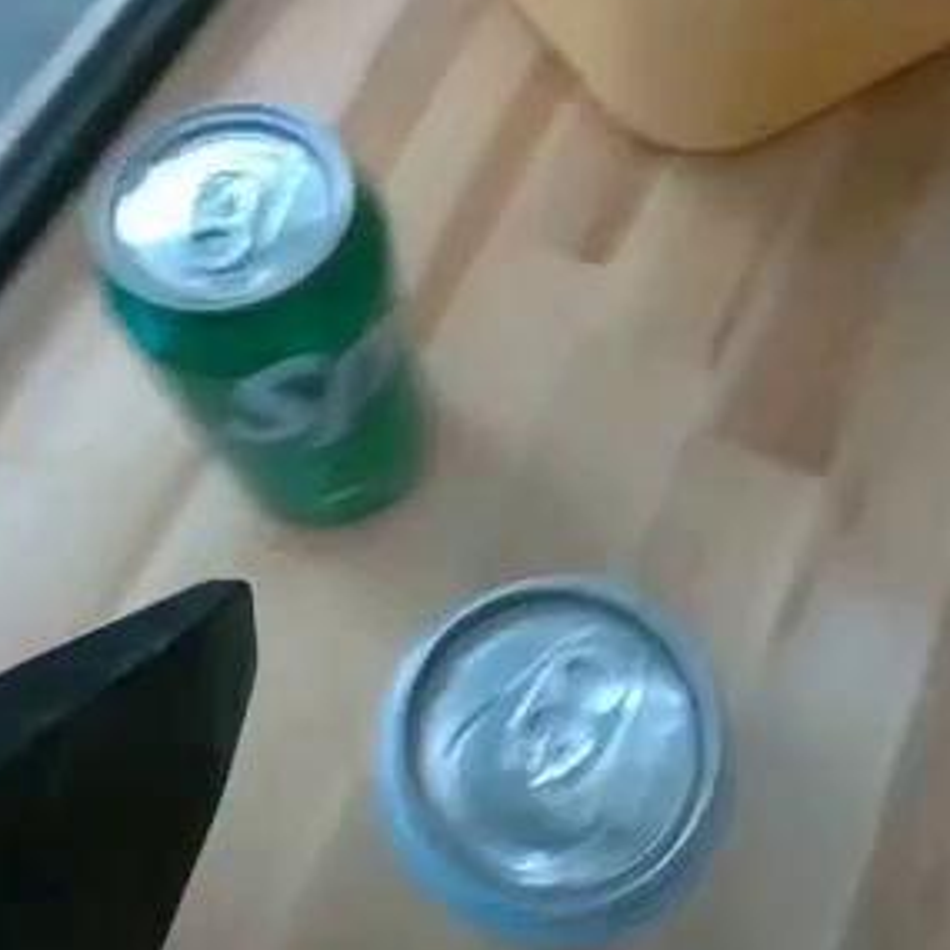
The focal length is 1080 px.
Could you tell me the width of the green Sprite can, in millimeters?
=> 57 mm
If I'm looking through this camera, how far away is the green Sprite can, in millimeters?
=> 220 mm
